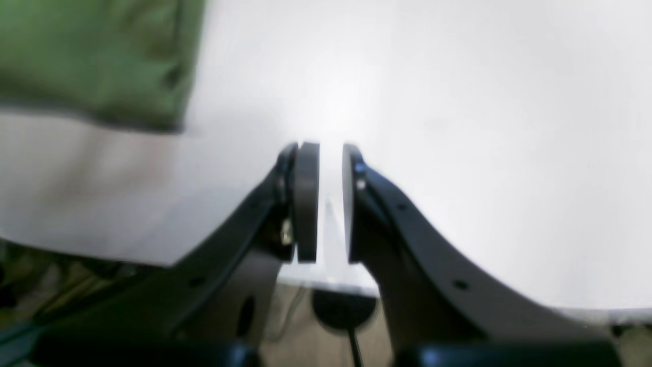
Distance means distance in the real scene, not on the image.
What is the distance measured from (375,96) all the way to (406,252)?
14.7 cm

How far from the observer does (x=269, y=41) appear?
0.188m

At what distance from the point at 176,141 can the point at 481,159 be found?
21.0 cm

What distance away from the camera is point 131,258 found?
18.5cm

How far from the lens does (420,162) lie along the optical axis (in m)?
0.193

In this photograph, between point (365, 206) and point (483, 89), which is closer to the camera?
point (365, 206)

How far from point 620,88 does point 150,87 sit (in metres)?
0.336

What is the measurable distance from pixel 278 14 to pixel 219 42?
44 millimetres

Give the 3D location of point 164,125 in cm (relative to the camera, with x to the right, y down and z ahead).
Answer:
(-10.9, -3.9, 18.7)

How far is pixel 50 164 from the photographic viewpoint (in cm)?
18.6

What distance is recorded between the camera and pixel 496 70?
0.196 m

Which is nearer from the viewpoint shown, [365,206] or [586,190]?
[365,206]

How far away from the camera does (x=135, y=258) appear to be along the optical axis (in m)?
0.185

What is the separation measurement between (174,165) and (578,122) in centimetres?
28.7

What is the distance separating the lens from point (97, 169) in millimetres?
187

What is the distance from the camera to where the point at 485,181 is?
0.195 meters

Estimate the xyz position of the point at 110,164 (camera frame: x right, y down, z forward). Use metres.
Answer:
(-0.146, -0.013, 0.187)

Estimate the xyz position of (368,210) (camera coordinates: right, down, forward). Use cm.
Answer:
(1.3, 0.8, 8.5)

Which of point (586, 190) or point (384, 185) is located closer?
point (384, 185)

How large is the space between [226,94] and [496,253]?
0.710 ft

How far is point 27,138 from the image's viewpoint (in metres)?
0.187
